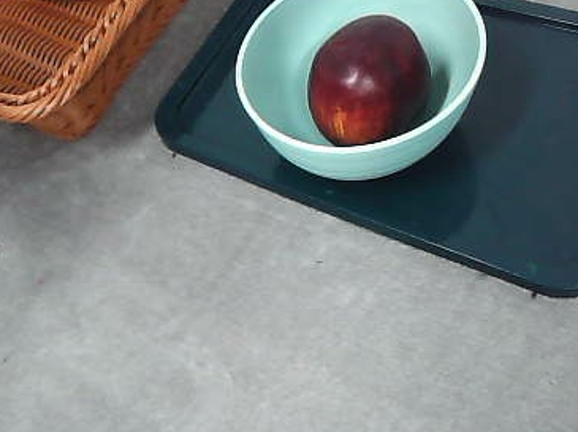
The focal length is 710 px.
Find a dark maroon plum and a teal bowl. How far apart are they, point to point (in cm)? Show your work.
Dark maroon plum: pixel (366, 78), depth: about 34.6 cm
Teal bowl: pixel (279, 106), depth: about 38.8 cm
Gap across the image: about 3.8 cm
Depth gap = 38.8 - 34.6 = 4.2 cm
Straight-line distance = sqrt(gap across the image^2 + depth gap^2) = sqrt(3.8^2 + 4.2^2) = 5.7 cm
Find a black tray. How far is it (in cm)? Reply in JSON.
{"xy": [577, 166], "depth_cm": 35.6}
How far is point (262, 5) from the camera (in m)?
0.465
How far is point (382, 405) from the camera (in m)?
0.334
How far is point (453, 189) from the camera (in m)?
0.369
